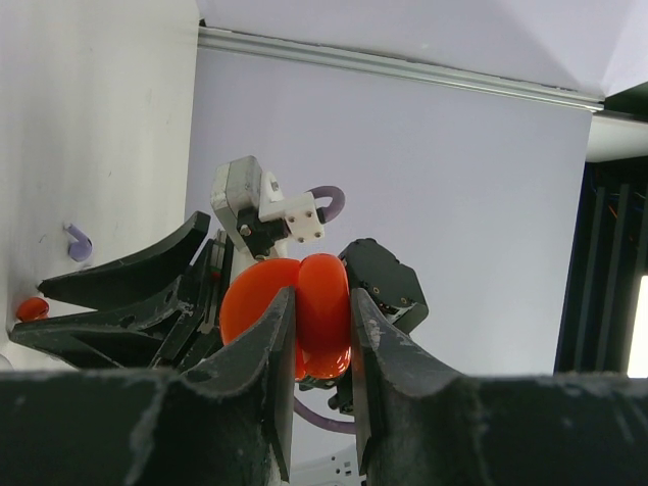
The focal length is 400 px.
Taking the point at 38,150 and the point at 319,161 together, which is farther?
the point at 319,161

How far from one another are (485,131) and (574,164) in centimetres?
25.7

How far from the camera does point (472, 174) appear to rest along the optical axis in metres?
0.921

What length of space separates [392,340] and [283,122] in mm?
805

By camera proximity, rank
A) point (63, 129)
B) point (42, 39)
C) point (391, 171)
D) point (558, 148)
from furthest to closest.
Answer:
point (558, 148), point (391, 171), point (63, 129), point (42, 39)

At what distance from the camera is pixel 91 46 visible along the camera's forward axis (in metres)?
0.310

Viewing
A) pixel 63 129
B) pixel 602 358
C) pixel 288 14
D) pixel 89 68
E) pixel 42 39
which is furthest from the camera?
pixel 602 358

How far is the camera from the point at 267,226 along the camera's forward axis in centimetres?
21.1

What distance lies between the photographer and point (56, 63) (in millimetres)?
263

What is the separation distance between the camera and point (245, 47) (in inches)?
31.67

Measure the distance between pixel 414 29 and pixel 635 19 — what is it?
362mm

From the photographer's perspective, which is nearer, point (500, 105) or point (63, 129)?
point (63, 129)

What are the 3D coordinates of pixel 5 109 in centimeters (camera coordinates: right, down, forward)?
(-17.3, -7.2, 21.6)

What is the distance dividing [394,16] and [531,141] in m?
0.470

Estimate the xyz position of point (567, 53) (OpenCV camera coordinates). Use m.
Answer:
(0.485, -0.377, 0.774)

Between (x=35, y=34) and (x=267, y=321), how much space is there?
250 mm

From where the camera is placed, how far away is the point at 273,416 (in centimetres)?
8.2

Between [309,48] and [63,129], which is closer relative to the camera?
[63,129]

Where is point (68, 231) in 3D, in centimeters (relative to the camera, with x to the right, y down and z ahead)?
(-18.8, -0.9, 29.4)

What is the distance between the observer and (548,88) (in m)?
0.921

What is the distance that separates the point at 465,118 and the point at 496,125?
3.13 inches

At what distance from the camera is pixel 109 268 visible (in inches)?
10.23

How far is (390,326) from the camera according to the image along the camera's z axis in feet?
0.339
